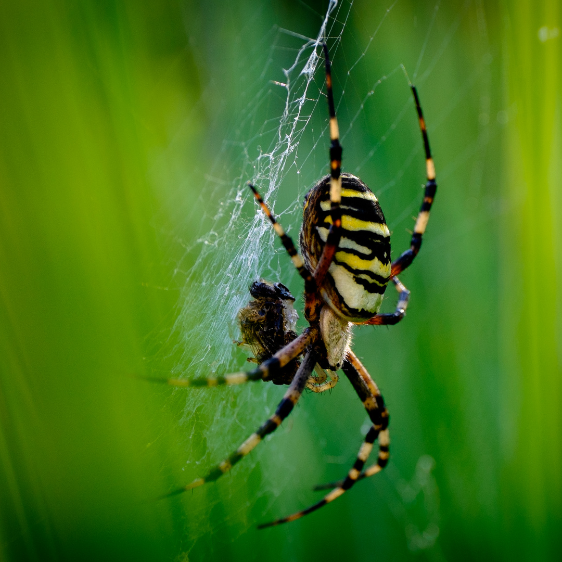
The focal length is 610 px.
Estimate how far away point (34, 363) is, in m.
0.03
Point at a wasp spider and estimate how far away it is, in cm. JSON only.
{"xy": [329, 305], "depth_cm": 5.0}
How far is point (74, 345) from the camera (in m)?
0.03
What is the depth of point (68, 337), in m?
0.03
